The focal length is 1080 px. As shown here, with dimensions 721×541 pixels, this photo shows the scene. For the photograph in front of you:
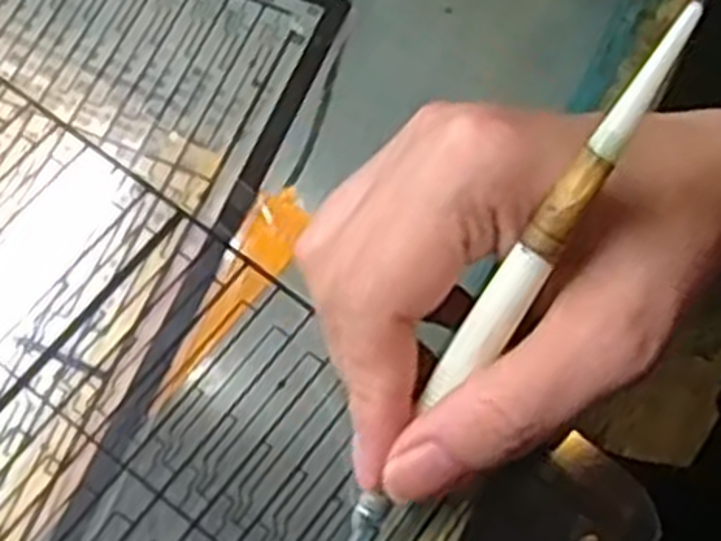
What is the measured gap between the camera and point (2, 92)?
0.308 m

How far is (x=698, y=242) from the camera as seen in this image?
0.244 m

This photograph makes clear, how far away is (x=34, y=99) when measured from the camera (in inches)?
12.10

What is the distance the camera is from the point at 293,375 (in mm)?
279

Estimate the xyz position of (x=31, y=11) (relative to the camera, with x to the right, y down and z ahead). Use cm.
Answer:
(-9.8, -7.7, 31.9)

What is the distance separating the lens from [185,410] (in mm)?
274

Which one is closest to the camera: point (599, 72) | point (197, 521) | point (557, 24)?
point (197, 521)

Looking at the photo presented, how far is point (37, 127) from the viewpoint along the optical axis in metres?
0.303

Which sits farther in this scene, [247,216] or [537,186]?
[247,216]

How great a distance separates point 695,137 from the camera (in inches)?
10.48

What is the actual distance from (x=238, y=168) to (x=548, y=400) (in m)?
0.116

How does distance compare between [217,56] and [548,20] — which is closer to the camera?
[217,56]

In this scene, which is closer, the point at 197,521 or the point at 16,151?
the point at 197,521

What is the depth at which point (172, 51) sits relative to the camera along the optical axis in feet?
1.033

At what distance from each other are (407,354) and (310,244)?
0.161 feet

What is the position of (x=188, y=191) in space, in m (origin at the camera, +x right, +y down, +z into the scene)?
(-0.047, -0.022, 0.297)

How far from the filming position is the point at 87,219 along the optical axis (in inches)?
11.46

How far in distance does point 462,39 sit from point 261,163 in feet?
0.884

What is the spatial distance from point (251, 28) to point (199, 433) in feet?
0.400

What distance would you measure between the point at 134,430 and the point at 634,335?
124mm

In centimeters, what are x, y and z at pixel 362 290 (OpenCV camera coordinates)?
(0.0, 0.4, 23.4)

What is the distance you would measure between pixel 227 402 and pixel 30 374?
5.0cm

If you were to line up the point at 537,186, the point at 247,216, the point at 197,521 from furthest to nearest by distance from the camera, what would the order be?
the point at 247,216 → the point at 197,521 → the point at 537,186
